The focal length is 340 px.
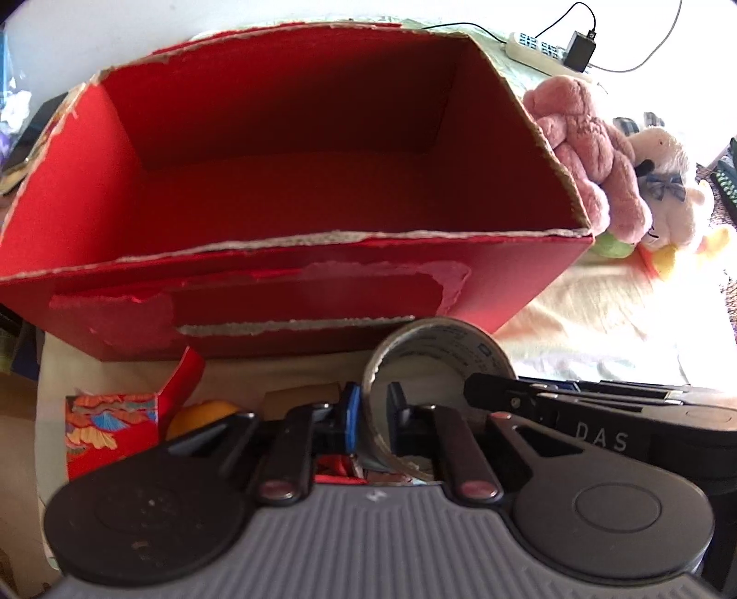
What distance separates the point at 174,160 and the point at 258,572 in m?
0.340

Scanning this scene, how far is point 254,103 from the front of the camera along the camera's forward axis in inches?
9.15

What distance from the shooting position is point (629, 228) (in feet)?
0.674

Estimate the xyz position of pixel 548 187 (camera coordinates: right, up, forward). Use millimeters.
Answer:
(83, 58, 146)

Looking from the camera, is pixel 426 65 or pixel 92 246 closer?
pixel 92 246

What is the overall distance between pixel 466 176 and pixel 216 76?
0.691 feet

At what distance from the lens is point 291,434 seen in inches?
3.21

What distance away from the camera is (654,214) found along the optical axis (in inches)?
8.73

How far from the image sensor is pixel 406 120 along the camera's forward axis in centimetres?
26.8

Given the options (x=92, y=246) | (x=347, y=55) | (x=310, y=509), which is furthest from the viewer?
(x=347, y=55)

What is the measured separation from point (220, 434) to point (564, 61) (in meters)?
0.636

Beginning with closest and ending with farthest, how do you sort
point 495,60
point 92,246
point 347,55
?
point 92,246, point 347,55, point 495,60

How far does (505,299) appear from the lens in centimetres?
16.7

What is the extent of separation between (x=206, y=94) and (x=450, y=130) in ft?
0.673

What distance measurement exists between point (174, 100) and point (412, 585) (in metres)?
0.321

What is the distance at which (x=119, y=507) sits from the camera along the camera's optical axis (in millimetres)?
42

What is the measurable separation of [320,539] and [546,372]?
23.0cm

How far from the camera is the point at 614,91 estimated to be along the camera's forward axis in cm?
46.4

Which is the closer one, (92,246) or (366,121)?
(92,246)

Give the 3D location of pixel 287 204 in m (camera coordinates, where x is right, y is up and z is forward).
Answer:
(-0.074, 0.082, 0.261)

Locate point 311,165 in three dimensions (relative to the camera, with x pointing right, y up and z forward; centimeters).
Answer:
(-6.0, 12.5, 28.2)

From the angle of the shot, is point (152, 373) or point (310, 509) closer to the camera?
point (310, 509)

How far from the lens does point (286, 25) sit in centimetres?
17.4
